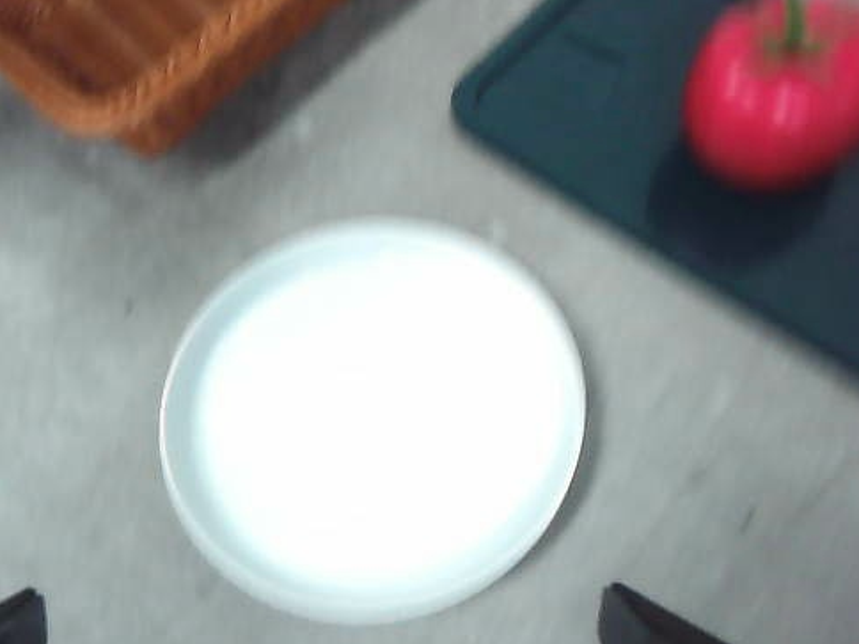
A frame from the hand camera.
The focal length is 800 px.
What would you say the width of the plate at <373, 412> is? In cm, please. I'd estimate 18 centimetres.
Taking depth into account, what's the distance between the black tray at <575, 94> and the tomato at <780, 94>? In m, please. Just about 0.11 metres.
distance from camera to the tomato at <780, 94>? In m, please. Close to 0.32 metres.
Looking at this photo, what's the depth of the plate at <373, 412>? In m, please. About 0.36 metres from the camera.
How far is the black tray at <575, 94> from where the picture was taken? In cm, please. Around 41 centimetres.
